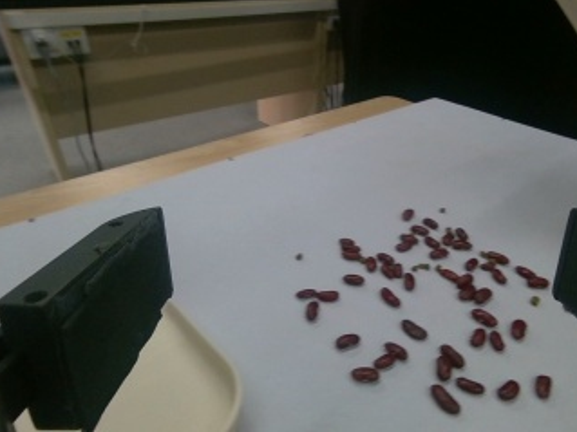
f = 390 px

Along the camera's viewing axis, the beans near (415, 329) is 24.2 cm out.
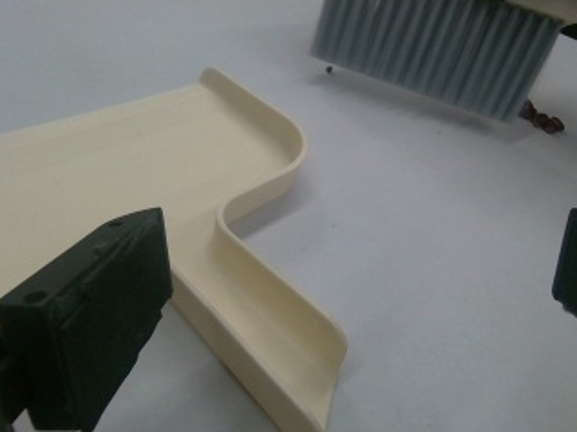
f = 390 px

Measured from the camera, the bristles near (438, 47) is 24.4 cm away.
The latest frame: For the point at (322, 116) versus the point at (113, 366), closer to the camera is the point at (113, 366).
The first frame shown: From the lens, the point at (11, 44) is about 124.6 cm away.
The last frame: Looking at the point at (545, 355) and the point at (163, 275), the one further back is the point at (545, 355).
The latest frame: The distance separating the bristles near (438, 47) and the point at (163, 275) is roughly 23.5 cm.
